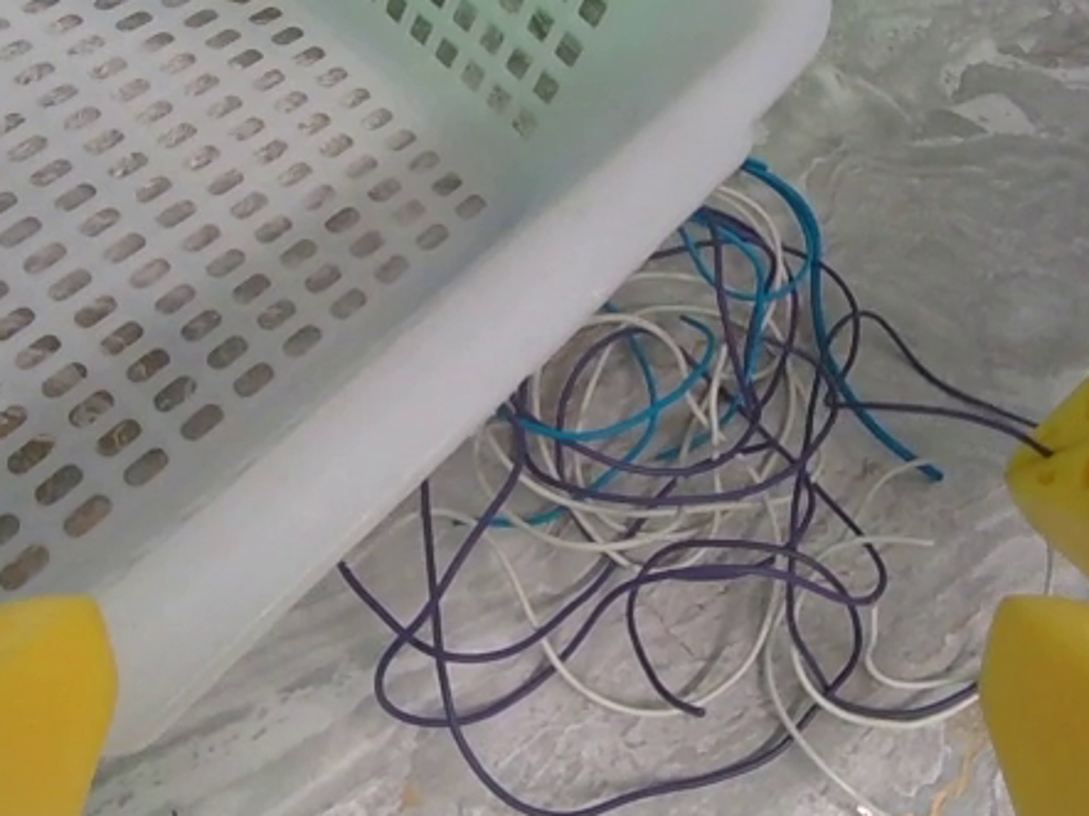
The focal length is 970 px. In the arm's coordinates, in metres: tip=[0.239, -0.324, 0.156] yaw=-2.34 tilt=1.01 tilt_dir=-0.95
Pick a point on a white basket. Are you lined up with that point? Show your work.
White basket: at (227, 188)
Spot straight below the gripper: (372, 769)
Error right in the image ≈ -0.052 m
Error up in the image ≈ 0.138 m
Image right, in the arm's axes = (cos(yaw), sin(yaw)) = (cos(-2.34), sin(-2.34)) = (-0.696, -0.718)
Image up, in the arm's axes = (-sin(yaw), cos(yaw)) = (0.718, -0.696)
Move = error right * image right + error up * image up = -0.052 * (-0.696, -0.718) + 0.138 * (0.718, -0.696) = (0.135, -0.059) m
Goal = tip + move = (0.239, -0.324) + (0.135, -0.059) = (0.374, -0.383) m
Length of the move = sqrt(0.135^2 + (-0.059)^2) = 0.147 m
Lined up (within 0.02 m)? 0.147 >= 0.02, so no
